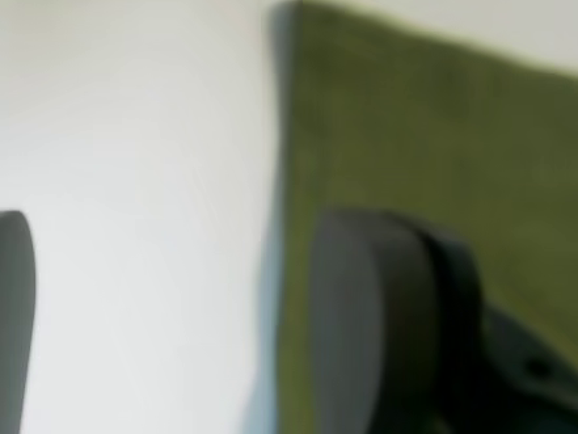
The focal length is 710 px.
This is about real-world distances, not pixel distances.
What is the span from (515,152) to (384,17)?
0.193ft

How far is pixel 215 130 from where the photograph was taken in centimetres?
20.7

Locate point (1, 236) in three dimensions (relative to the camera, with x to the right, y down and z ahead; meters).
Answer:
(-0.042, 0.003, 0.100)

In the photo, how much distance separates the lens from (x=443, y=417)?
0.087 m

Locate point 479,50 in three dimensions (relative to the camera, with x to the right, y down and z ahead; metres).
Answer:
(0.059, -0.052, 0.246)

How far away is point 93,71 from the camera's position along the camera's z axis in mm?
202

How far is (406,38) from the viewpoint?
0.238 m

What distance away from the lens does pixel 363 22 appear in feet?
0.769

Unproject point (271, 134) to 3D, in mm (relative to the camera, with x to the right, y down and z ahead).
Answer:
(-6, -23, 211)

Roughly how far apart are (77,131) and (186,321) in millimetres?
61

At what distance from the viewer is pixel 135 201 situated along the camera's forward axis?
19.3 centimetres

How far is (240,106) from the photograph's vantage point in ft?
0.694

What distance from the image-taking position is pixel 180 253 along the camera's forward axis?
19.2 centimetres

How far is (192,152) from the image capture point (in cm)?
20.2

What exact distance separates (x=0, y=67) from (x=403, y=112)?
119mm

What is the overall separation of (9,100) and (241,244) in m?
0.075

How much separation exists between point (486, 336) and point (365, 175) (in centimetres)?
13.1

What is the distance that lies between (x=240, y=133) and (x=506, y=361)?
0.137 meters
